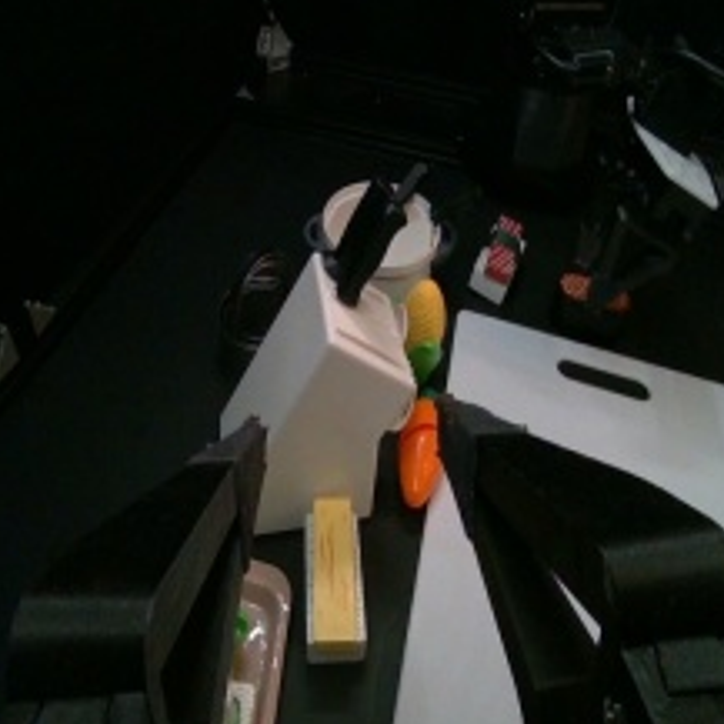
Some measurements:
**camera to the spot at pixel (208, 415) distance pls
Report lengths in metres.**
About 0.453 m.

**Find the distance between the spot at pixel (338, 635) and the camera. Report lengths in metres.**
I'd say 0.327 m.

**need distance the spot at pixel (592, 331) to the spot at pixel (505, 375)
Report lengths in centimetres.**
Roughly 11.3 cm in a straight line.

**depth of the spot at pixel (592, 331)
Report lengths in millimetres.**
Roughly 542 mm from the viewpoint.

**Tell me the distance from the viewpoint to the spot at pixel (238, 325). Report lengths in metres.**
The depth is 0.491 m.

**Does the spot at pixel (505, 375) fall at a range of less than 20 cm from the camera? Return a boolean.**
false

